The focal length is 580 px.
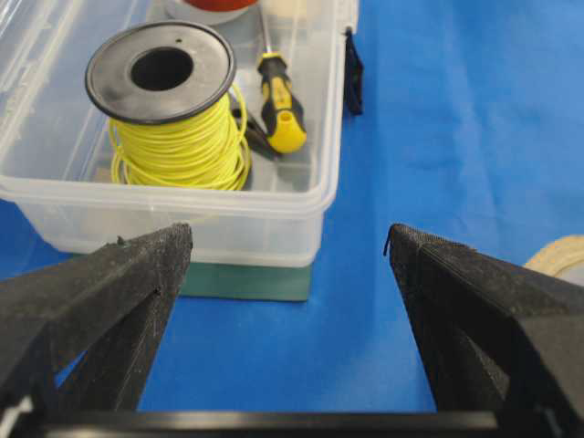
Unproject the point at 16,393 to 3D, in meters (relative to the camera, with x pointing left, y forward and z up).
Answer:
(0.040, 0.087, -0.027)

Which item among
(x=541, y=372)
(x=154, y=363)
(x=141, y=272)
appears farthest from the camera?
(x=154, y=363)

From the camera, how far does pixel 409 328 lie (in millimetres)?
330

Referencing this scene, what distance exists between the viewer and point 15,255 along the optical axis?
1.189 ft

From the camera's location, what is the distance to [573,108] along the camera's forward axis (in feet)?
1.405

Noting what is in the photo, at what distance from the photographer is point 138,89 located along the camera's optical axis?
30.9 cm

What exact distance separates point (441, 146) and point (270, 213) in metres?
0.175

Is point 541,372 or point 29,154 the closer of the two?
point 541,372

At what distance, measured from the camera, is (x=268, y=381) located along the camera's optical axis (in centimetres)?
31.5

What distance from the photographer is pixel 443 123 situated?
421 mm

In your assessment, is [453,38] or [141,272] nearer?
[141,272]

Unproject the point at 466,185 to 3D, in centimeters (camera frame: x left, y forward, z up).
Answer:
(-12.4, 38.8, 2.0)

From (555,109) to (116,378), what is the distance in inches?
15.75

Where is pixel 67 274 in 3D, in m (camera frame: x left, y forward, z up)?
(0.042, 0.114, -0.012)

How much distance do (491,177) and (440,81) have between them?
9.7cm

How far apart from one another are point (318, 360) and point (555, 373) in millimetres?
242

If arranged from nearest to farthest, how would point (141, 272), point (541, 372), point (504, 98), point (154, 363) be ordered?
point (541, 372) < point (141, 272) < point (154, 363) < point (504, 98)

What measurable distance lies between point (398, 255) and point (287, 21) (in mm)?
377

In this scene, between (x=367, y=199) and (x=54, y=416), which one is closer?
(x=54, y=416)

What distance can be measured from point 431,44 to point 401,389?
11.39 inches

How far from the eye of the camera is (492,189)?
1.268ft

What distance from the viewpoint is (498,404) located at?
118 millimetres

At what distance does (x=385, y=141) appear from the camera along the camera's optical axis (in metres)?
0.412
